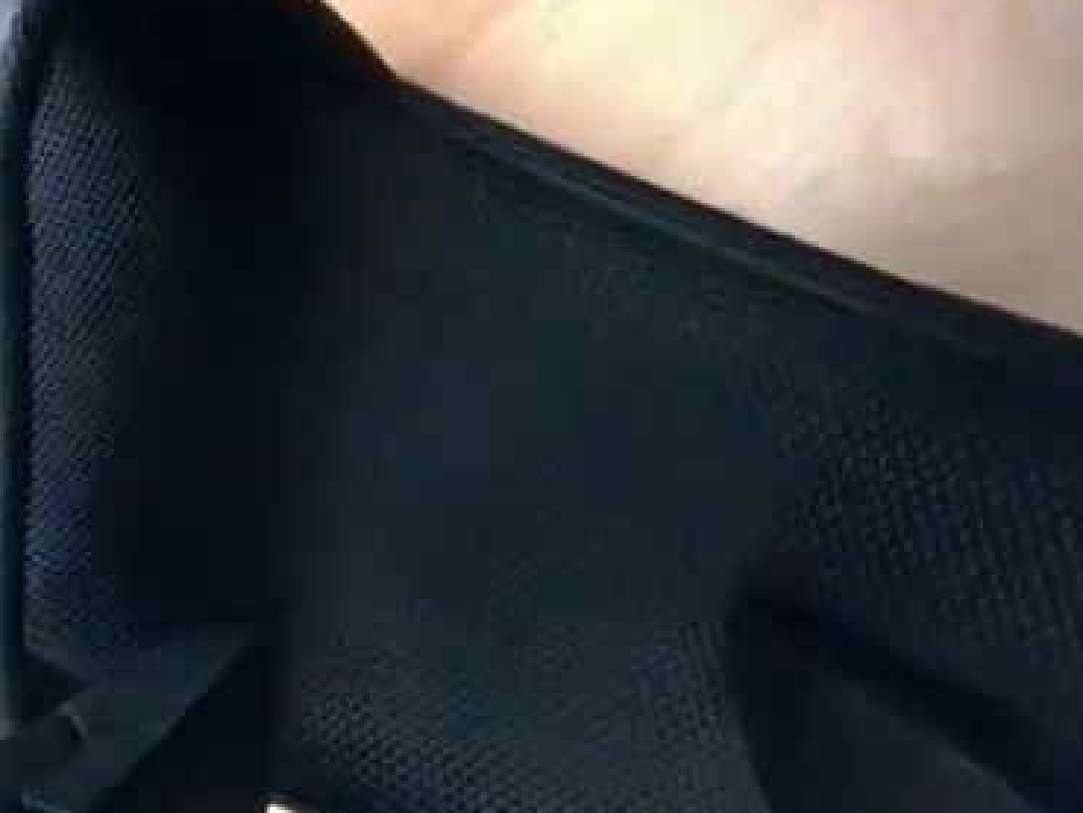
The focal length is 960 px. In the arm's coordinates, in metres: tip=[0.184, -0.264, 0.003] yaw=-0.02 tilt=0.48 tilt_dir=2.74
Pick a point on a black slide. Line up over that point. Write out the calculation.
Black slide: at (529, 471)
Where the gripper would land: (536, 643)
Offset right in the image ~ -0.001 m
Offset up in the image ~ 0.020 m
Image right, in the arm's axes = (cos(yaw), sin(yaw)) = (cos(-0.02), sin(-0.02)) = (1.000, -0.020)
Image up, in the arm's axes = (-sin(yaw), cos(yaw)) = (0.020, 1.000)
Move = offset right * image right + offset up * image up = -0.001 * (1.000, -0.020) + 0.020 * (0.020, 1.000) = (-0.001, 0.020) m
Target = tip + move = (0.184, -0.264) + (-0.001, 0.020) = (0.183, -0.244) m
Distance to move = sqrt((-0.001)**2 + 0.020**2) = 0.02002 m
Lined up before moving (within 0.02 m)? 0.02002 >= 0.02, so no
